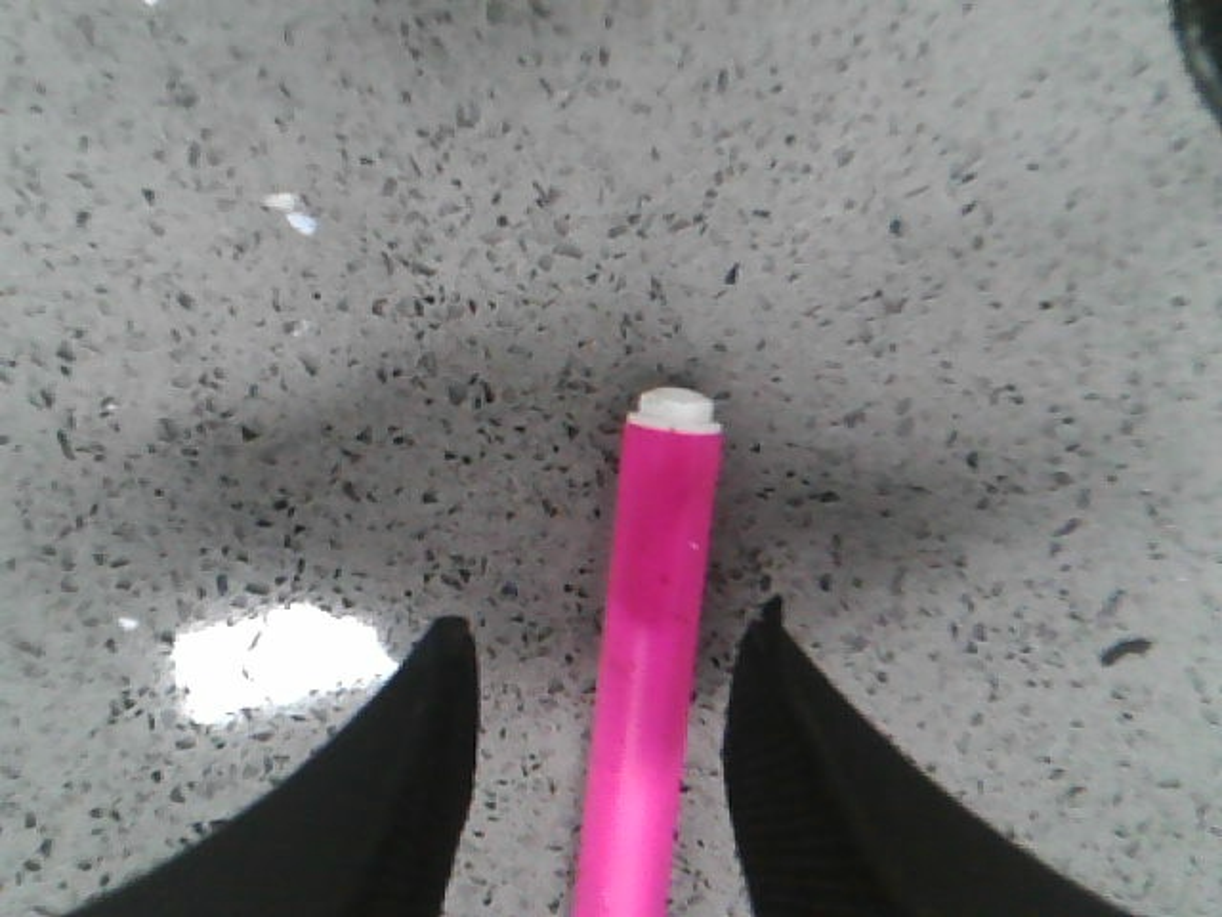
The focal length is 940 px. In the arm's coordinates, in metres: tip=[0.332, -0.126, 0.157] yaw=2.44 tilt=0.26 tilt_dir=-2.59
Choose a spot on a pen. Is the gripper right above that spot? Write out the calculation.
Pen: at (655, 648)
Going straight down, the gripper lands at: (581, 581)
Offset right in the image ≈ 0.011 m
Offset up in the image ≈ -0.007 m
Image right, in the arm's axes = (cos(yaw), sin(yaw)) = (cos(2.44), sin(2.44)) = (-0.764, 0.645)
Image up, in the arm's axes = (-sin(yaw), cos(yaw)) = (-0.645, -0.764)
Move = offset right · image right + offset up · image up = 0.011 · (-0.764, 0.645) + (-0.007) · (-0.645, -0.764) = (-0.004, 0.012) m
New position = tip + move = (0.332, -0.126) + (-0.004, 0.012) = (0.328, -0.114) m
Distance to move = √((-0.004)² + 0.012²) = 0.013 m
Lined up (within 0.02 m)? 0.013 < 0.02, so yes
